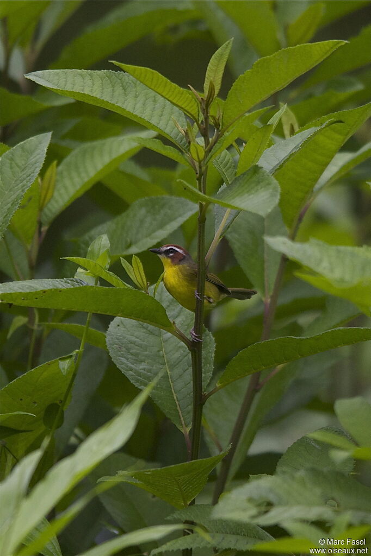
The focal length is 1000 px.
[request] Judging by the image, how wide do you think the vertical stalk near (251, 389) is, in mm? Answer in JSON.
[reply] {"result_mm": 11}
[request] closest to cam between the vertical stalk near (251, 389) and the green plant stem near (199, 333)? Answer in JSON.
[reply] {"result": "green plant stem"}
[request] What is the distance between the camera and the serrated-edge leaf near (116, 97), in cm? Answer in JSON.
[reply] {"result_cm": 86.6}
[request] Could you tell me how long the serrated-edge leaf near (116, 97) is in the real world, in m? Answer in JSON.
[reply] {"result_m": 0.143}
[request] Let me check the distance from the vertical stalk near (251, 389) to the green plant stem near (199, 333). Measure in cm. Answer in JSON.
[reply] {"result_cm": 22.9}
